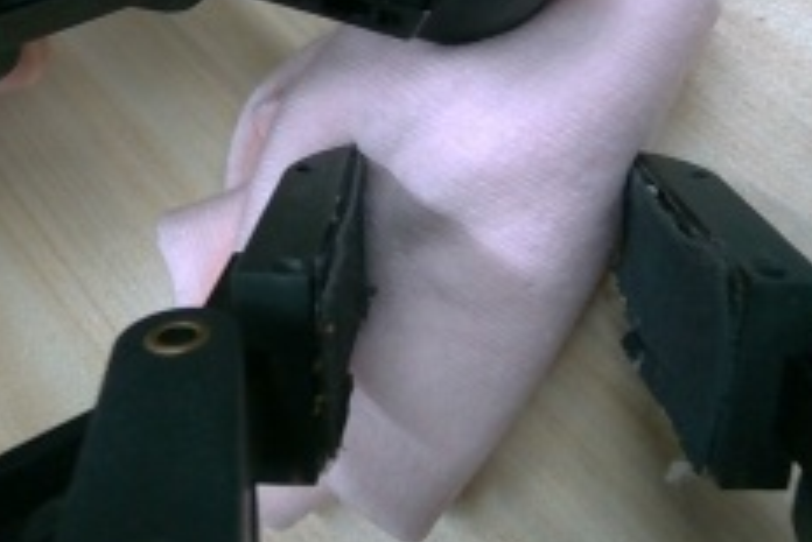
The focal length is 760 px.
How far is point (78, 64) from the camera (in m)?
0.15
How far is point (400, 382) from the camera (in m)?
0.09
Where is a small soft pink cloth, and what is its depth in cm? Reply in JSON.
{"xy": [498, 124], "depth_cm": 8.5}
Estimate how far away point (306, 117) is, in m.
0.10
